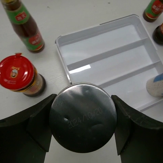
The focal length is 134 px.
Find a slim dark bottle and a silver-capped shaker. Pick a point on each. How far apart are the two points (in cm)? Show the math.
Slim dark bottle: at (25, 29), depth ≈ 28.7 cm
Silver-capped shaker: at (83, 117), depth ≈ 10.7 cm
Offset across the image ≈ 19.7 cm
Depth offset = 28.7 − 10.7 = 18.0 cm
Total distance = √(offset across the image² + depth offset²) = √(19.7² + 18.0²) = 26.7 cm
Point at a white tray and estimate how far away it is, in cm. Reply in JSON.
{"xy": [118, 64], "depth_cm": 40.4}
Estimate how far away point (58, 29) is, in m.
0.42
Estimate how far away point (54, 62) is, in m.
0.39
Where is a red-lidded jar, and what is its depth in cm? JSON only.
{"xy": [16, 74], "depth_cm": 23.8}
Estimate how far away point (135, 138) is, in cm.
7.1
